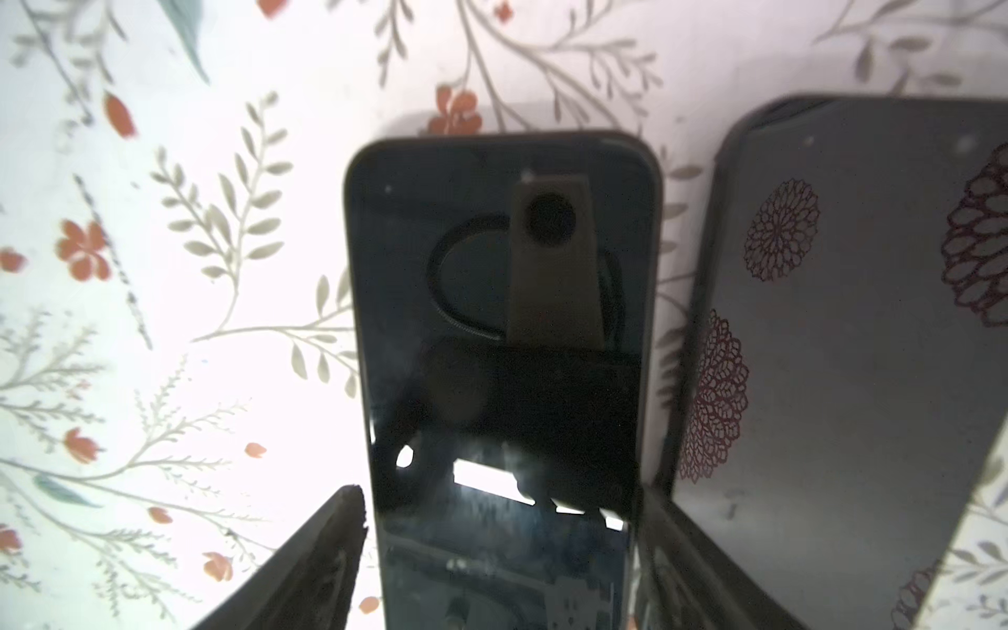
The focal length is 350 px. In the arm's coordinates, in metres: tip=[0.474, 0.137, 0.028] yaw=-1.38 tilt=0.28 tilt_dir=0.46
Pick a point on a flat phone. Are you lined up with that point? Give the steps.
Flat phone: pixel (502, 327)
Going straight down, the gripper lands at: (496, 506)
Offset right in the image ≈ 0.002 m
Offset up in the image ≈ 0.047 m
Image right, in the arm's axes = (cos(yaw), sin(yaw)) = (cos(-1.38), sin(-1.38)) = (0.190, -0.982)
Image up, in the arm's axes = (-sin(yaw), cos(yaw)) = (0.982, 0.190)
Move = offset right × image right + offset up × image up = 0.002 × (0.190, -0.982) + 0.047 × (0.982, 0.190) = (0.047, 0.007) m
Goal = tip + move = (0.474, 0.137) + (0.047, 0.007) = (0.521, 0.144) m
Length of the move = √(0.047² + 0.007²) = 0.048 m
Lined up (within 0.02 m)? 0.048 ≥ 0.02, so no
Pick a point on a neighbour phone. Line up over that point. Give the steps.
Neighbour phone: pixel (845, 327)
Going straight down, the gripper lands at: (496, 506)
Offset right in the image ≈ 0.080 m
Offset up in the image ≈ 0.048 m
Image right, in the arm's axes = (cos(yaw), sin(yaw)) = (cos(-1.38), sin(-1.38)) = (0.190, -0.982)
Image up, in the arm's axes = (-sin(yaw), cos(yaw)) = (0.982, 0.190)
Move = offset right × image right + offset up × image up = 0.080 × (0.190, -0.982) + 0.048 × (0.982, 0.190) = (0.062, -0.069) m
Goal = tip + move = (0.474, 0.137) + (0.062, -0.069) = (0.536, 0.068) m
Length of the move = √(0.062² + (-0.069)²) = 0.093 m
Lined up already (within 0.02 m)? 0.093 ≥ 0.02, so no
